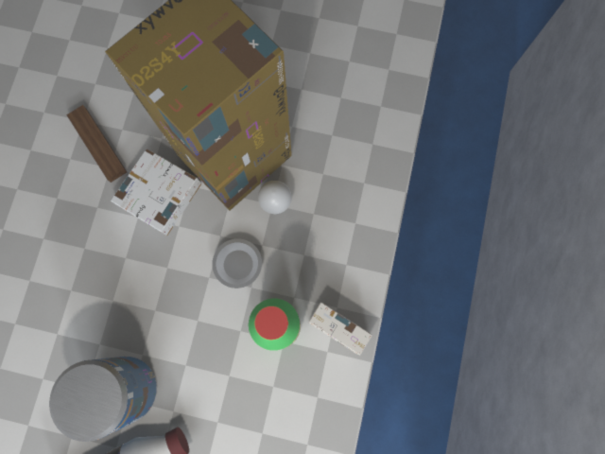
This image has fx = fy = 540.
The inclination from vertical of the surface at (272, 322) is 90°.
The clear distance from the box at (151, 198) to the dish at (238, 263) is 63 millimeters.
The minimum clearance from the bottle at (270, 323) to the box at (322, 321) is 9 millimeters.
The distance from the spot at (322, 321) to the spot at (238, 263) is 124 millimeters.
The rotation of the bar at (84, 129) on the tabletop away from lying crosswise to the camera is 56°.
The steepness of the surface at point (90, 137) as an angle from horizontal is 0°.
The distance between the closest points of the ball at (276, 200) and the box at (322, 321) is 115 millimeters.
